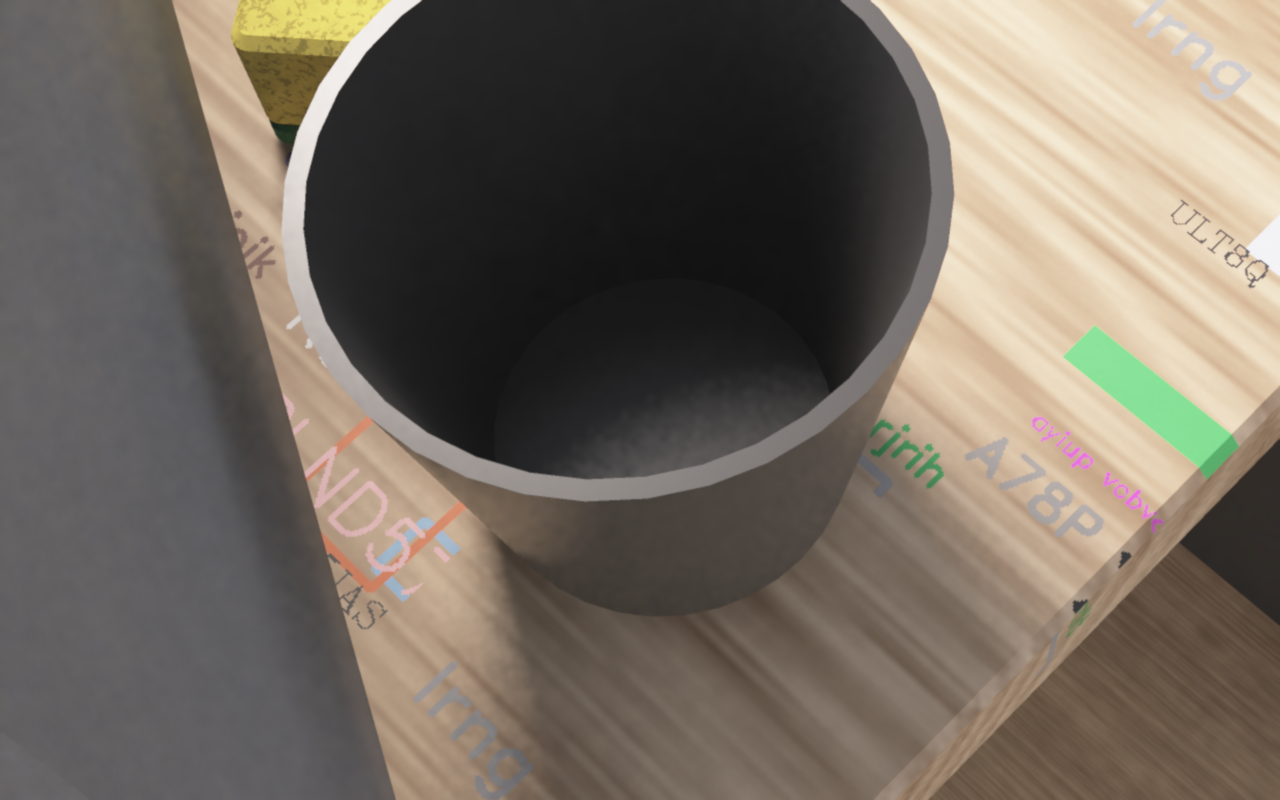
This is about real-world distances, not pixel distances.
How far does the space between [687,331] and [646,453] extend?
2.4 cm

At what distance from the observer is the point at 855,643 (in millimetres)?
352

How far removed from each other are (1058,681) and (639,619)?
0.87 m

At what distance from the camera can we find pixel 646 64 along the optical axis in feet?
1.09

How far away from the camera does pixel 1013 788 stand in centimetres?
116.1

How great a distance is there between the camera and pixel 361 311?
12.25 inches

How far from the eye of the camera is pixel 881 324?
32.1 cm

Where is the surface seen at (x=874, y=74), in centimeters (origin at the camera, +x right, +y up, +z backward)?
(3.3, 4.6, -30.4)

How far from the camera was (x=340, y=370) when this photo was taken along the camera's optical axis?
0.934ft

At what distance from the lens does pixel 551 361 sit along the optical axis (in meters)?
0.37

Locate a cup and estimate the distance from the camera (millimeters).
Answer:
(624, 269), 375 millimeters

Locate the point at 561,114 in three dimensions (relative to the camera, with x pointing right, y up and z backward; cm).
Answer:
(-1.2, 4.5, -34.0)

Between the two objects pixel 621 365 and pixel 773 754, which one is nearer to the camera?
pixel 773 754

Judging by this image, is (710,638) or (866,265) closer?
(866,265)

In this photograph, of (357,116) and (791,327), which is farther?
(791,327)

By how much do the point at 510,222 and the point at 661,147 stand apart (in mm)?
28

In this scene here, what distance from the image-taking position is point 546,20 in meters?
0.32

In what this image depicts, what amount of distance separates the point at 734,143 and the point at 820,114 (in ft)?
0.08
